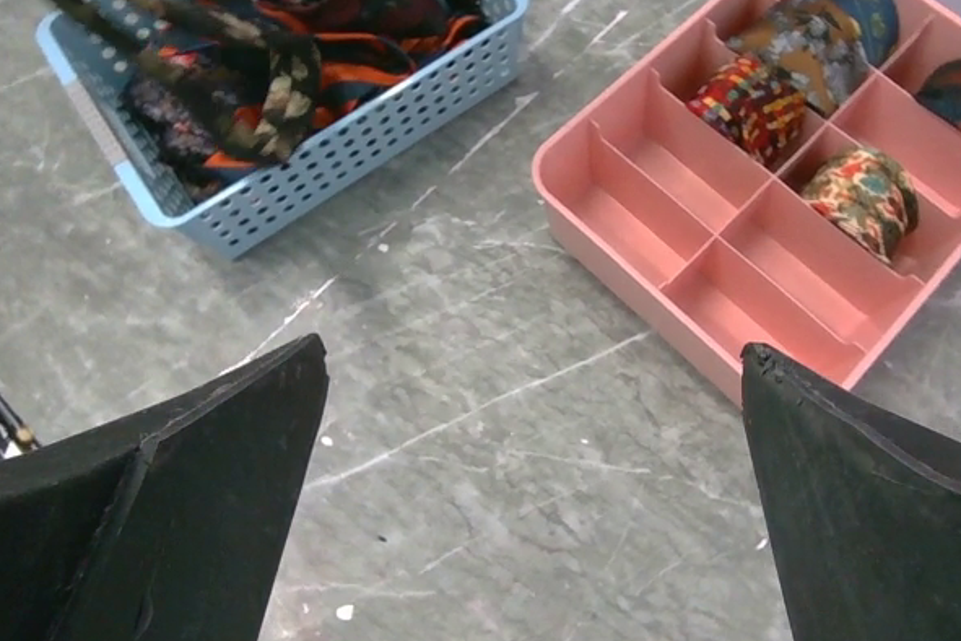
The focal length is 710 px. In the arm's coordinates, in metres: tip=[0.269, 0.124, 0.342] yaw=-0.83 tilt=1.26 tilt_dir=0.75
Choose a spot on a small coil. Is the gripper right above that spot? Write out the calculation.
Small coil: at (860, 194)
Spot straight below the gripper: (557, 494)
Gap right in the picture ≈ 0.196 m
Gap up in the picture ≈ 0.177 m
Picture right, in the arm's axes = (cos(yaw), sin(yaw)) = (cos(-0.83), sin(-0.83)) = (0.675, -0.738)
Picture up, in the arm's axes = (-sin(yaw), cos(yaw)) = (0.738, 0.675)
Move = gap right × picture right + gap up × picture up = 0.196 × (0.675, -0.738) + 0.177 × (0.738, 0.675) = (0.263, -0.025) m
Target = tip + move = (0.269, 0.124) + (0.263, -0.025) = (0.532, 0.099) m
Length of the move = √(0.263² + (-0.025)²) = 0.264 m
Lined up (within 0.02 m)? 0.264 ≥ 0.02, so no
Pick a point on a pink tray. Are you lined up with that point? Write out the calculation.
Pink tray: at (688, 223)
Spot straight below the gripper: (557, 494)
Gap right in the picture ≈ 0.088 m
Gap up in the picture ≈ 0.167 m
Picture right, in the arm's axes = (cos(yaw), sin(yaw)) = (cos(-0.83), sin(-0.83)) = (0.675, -0.738)
Picture up, in the arm's axes = (-sin(yaw), cos(yaw)) = (0.738, 0.675)
Move = gap right × picture right + gap up × picture up = 0.088 × (0.675, -0.738) + 0.167 × (0.738, 0.675) = (0.183, 0.048) m
Target = tip + move = (0.269, 0.124) + (0.183, 0.048) = (0.452, 0.172) m
Length of the move = √(0.183² + 0.048²) = 0.189 m
Lined up (within 0.02 m)? 0.189 ≥ 0.02, so no
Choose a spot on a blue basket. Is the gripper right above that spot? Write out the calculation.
Blue basket: at (239, 218)
Spot straight below the gripper: (557, 494)
Gap right in the picture ≈ -0.215 m
Gap up in the picture ≈ 0.174 m
Picture right, in the arm's axes = (cos(yaw), sin(yaw)) = (cos(-0.83), sin(-0.83)) = (0.675, -0.738)
Picture up, in the arm's axes = (-sin(yaw), cos(yaw)) = (0.738, 0.675)
Move = gap right × picture right + gap up × picture up = -0.215 × (0.675, -0.738) + 0.174 × (0.738, 0.675) = (-0.017, 0.276) m
Target = tip + move = (0.269, 0.124) + (-0.017, 0.276) = (0.252, 0.400) m
Length of the move = √((-0.017)² + 0.276²) = 0.277 m
Lined up (within 0.02 m)? 0.277 ≥ 0.02, so no
